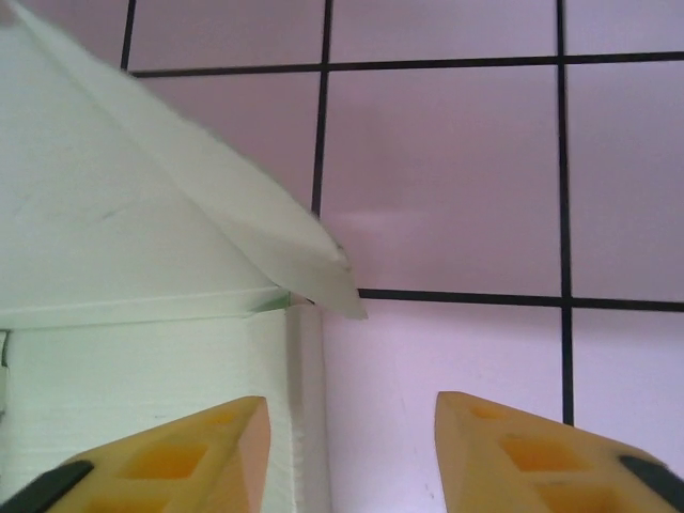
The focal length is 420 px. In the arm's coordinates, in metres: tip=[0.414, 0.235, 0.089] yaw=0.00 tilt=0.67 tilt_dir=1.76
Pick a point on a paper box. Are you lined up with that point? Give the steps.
Paper box: pixel (157, 257)
Going straight down, the gripper lands at: (377, 385)
Error right in the image ≈ -0.089 m
Error up in the image ≈ 0.053 m
Image right, in the arm's axes = (cos(yaw), sin(yaw)) = (cos(0.00), sin(0.00)) = (1.000, 0.000)
Image up, in the arm's axes = (-sin(yaw), cos(yaw)) = (0.000, 1.000)
Move = error right · image right + error up · image up = -0.089 · (1.000, 0.000) + 0.053 · (0.000, 1.000) = (-0.089, 0.053) m
New position = tip + move = (0.414, 0.235) + (-0.089, 0.053) = (0.325, 0.288) m
Distance to move = √((-0.089)² + 0.053²) = 0.104 m
Lined up (within 0.02 m)? 0.104 ≥ 0.02, so no
